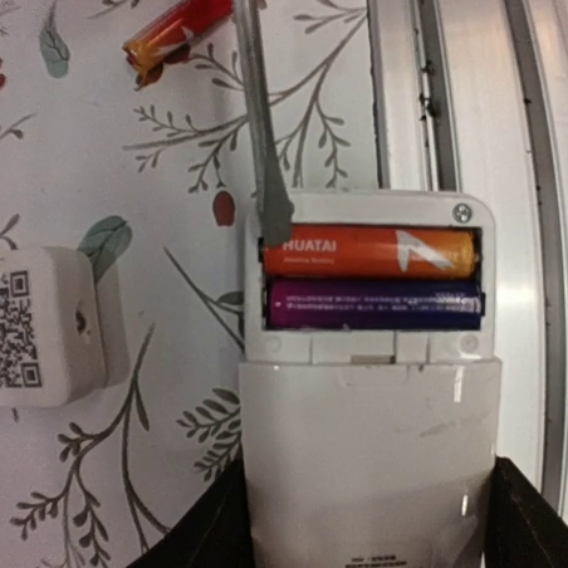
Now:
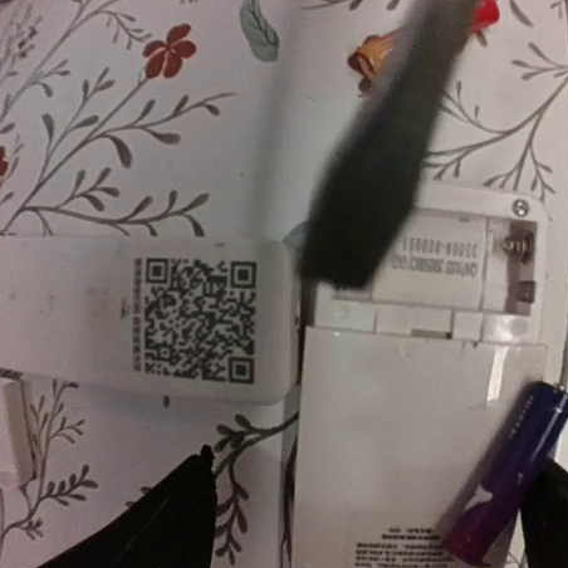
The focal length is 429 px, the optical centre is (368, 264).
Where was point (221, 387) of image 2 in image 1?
[21, 393]
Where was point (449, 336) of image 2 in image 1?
moved
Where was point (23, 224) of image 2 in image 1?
out of view
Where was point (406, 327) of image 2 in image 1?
moved
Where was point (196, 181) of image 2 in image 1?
[9, 204]
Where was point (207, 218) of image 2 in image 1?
[19, 236]
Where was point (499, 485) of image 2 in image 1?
moved
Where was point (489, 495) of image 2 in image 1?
moved
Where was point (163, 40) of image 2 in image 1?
out of view
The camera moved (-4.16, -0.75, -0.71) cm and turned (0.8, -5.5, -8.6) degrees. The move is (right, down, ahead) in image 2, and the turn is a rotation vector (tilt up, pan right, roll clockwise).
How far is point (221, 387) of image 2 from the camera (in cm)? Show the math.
In image 1: (21, 393)
Lens distortion: too large to triangulate
Depth ≈ 8.3 cm
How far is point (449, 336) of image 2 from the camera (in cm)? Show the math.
In image 1: it moved, so can't triangulate
Depth ≈ 9.1 cm
